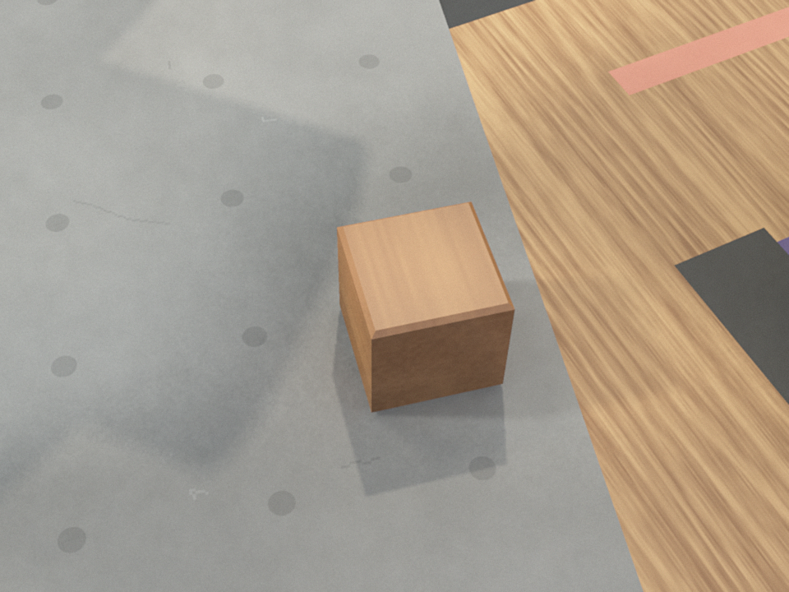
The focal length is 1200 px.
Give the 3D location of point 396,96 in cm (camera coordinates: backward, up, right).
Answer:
(-37.1, 6.2, 0.1)

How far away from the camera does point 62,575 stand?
10.81 inches

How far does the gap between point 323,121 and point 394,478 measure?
0.124 metres

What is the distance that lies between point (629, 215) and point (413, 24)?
102mm

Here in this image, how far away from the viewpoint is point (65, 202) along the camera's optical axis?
1.124ft

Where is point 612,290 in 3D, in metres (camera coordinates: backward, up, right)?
(-0.327, 0.001, 0.060)

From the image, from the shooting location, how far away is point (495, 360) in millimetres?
296

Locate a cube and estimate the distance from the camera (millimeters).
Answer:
(423, 305), 279 millimeters

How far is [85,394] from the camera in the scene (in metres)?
0.304

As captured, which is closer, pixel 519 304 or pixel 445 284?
pixel 445 284

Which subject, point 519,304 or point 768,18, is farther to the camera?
point 768,18

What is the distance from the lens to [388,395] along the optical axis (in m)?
0.296

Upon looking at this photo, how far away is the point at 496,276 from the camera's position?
0.285 metres

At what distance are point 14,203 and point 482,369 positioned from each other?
145 mm

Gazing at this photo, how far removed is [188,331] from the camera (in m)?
0.316

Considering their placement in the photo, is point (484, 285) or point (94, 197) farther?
point (94, 197)

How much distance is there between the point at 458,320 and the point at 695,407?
2.80 inches

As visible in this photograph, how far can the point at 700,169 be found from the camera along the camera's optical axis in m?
0.354
